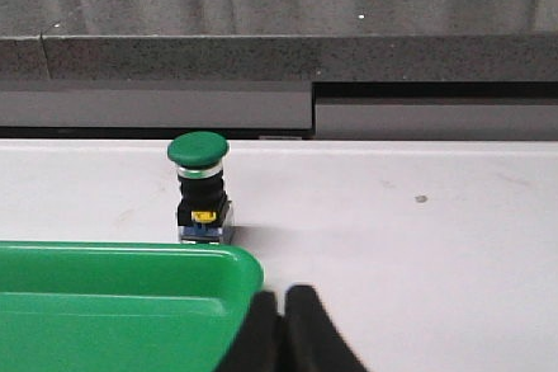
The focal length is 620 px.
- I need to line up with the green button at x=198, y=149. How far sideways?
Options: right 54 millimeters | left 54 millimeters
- left 54 millimeters
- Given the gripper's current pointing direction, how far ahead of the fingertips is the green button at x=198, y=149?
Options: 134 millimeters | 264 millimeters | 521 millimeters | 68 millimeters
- 264 millimeters
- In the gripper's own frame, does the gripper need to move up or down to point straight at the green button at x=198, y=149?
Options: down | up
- down
